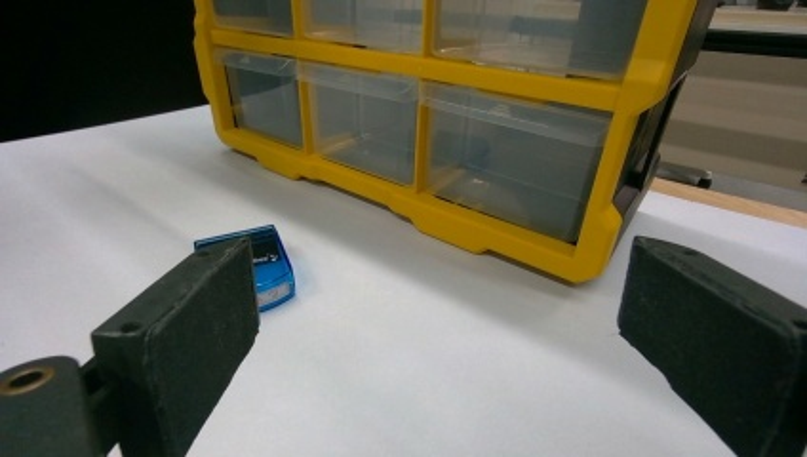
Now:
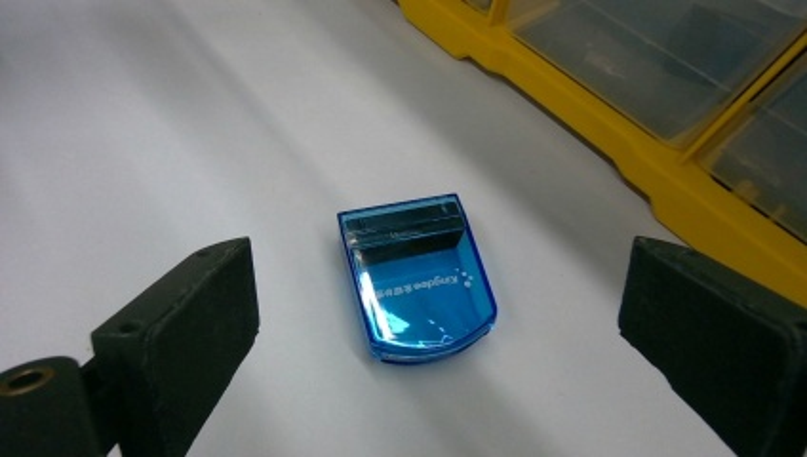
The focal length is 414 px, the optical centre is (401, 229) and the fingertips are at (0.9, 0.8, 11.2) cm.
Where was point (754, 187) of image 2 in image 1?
[464, 197]
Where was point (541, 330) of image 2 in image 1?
[335, 289]
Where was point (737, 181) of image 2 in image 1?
[455, 197]
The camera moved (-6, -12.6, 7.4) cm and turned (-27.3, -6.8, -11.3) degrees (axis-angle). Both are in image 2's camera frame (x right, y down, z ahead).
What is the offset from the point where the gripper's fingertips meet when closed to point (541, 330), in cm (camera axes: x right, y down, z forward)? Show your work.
Same point in image 1: (335, 289)
Lens distortion: small
With the camera's turn undone = (335, 289) rotated by (27.3, 6.8, 11.3) degrees = (393, 78)
Disparity in y = 78 − 330 = -252 px
Pixels from centre = 78 − 229 = -151 px
Depth = (focal length × move down − pixels from centre × move ahead) ÷ disparity = (414 × (-12.6) − (-151) × 7.4) ÷ (-252) = (-5216.4 − (-1117.4)) ÷ (-252) = -4099 ÷ (-252) = 16.3 cm
Right of the camera = (x − centre x) × depth ÷ focal length = (541 − 401) × 16.3 ÷ 414 = 5.5 cm
Down from the camera = (y − centre y) × depth ÷ focal length = (330 − 229) × 16.3 ÷ 414 = 4.0 cm
From the fingertips = (right, down, depth) − fingertips = (5.5, 4.0, 16.3) − (0.9, 0.8, 11.2) = (4.6, 3.2, 5.1) cm
Between the fingers? no
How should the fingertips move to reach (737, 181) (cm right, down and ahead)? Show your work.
Same point in image 1: (455, 197)
Lens distortion: small
With the camera's turn undone = (455, 197) rotated by (27.3, 6.8, 11.3) degrees = (549, -9)
Disparity in y = -9 − 181 = -190 px
Pixels from centre = -9 − 229 = -238 px
Depth = (focal length × move down − pixels from centre × move ahead) ÷ disparity = (414 × (-12.6) − (-238) × 7.4) ÷ (-190) = (-5216.4 − (-1761.2)) ÷ (-190) = -3455.2 ÷ (-190) = 18.2 cm
Right of the camera = (x − centre x) × depth ÷ focal length = (737 − 401) × 18.2 ÷ 414 = 14.8 cm
Down from the camera = (y − centre y) × depth ÷ focal length = (181 − 229) × 18.2 ÷ 414 = -2.1 cm
From the fingertips = (right, down, depth) − fingertips = (14.8, -2.1, 18.2) − (0.9, 0.8, 11.2) = (13.9, -2.9, 7.0) cm
Between the fingers? no
